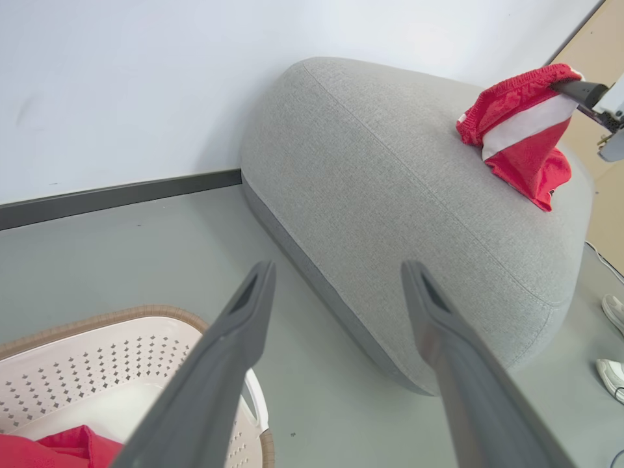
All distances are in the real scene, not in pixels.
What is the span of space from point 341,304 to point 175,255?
0.29 meters

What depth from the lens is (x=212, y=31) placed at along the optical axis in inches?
16.67

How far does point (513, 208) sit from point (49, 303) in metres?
0.61

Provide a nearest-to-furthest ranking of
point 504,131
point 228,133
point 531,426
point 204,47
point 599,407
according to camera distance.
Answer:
1. point 531,426
2. point 504,131
3. point 204,47
4. point 228,133
5. point 599,407

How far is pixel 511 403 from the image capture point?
60mm

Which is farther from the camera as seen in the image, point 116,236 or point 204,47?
point 116,236

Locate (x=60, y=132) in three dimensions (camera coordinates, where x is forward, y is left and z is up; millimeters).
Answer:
(422, 320, 129)

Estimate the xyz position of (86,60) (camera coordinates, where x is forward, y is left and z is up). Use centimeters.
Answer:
(37.0, 25.5, 19.8)

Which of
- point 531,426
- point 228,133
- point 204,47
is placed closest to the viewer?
point 531,426

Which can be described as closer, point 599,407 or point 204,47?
point 204,47

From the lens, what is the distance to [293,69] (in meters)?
0.49

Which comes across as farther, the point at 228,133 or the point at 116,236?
the point at 228,133

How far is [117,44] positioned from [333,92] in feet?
0.87

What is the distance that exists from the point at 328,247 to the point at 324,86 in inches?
9.26

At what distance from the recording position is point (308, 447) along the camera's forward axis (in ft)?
1.48

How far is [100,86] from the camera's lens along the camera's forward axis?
0.40 meters

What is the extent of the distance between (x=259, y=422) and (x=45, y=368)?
19.8 centimetres

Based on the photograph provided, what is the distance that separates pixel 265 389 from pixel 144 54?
1.565 ft

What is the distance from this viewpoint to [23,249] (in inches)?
18.21

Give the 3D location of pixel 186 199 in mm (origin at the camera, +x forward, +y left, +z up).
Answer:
(638, 241, 67)

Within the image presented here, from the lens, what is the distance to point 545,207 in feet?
1.36

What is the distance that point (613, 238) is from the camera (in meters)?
1.33

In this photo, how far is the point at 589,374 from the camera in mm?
802
